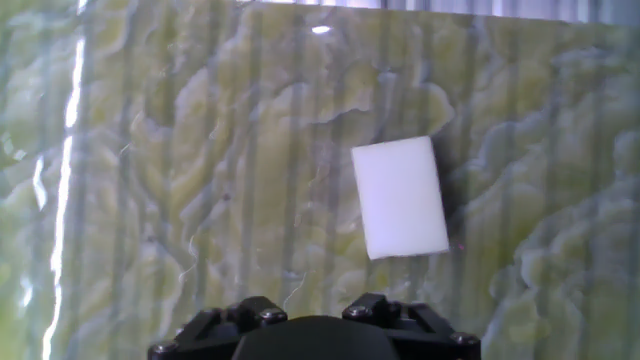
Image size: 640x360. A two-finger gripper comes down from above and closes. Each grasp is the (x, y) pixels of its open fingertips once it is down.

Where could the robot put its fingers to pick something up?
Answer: [[347, 205], [448, 189]]

